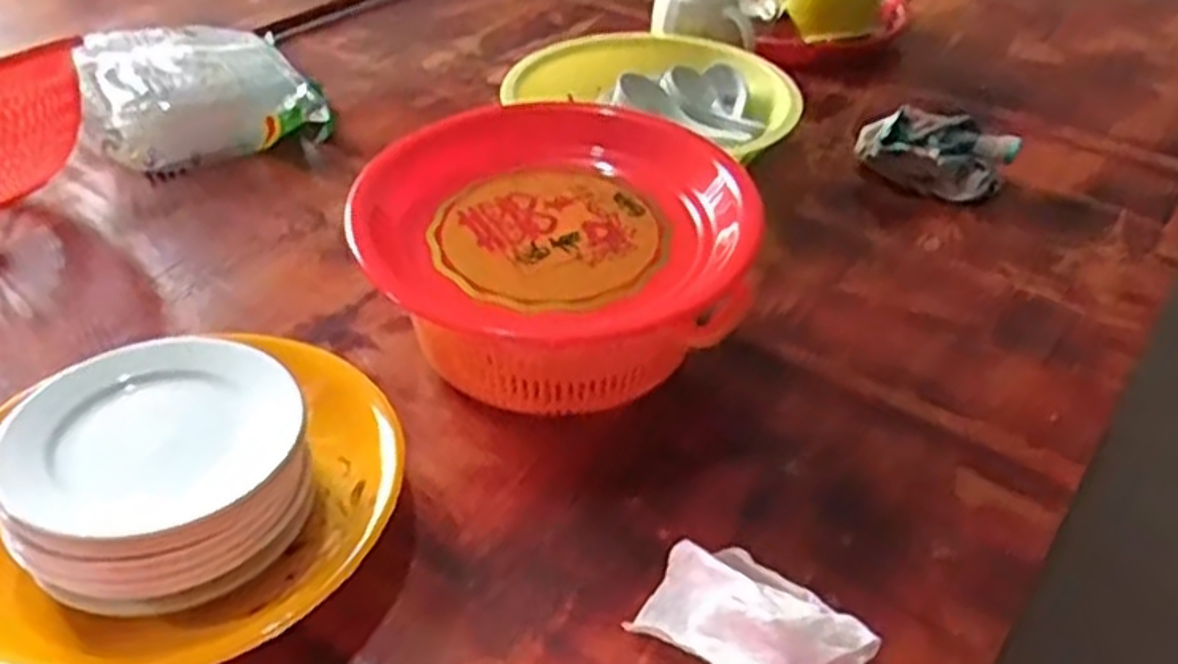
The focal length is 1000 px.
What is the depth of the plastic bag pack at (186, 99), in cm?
89.9
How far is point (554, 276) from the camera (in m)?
0.614
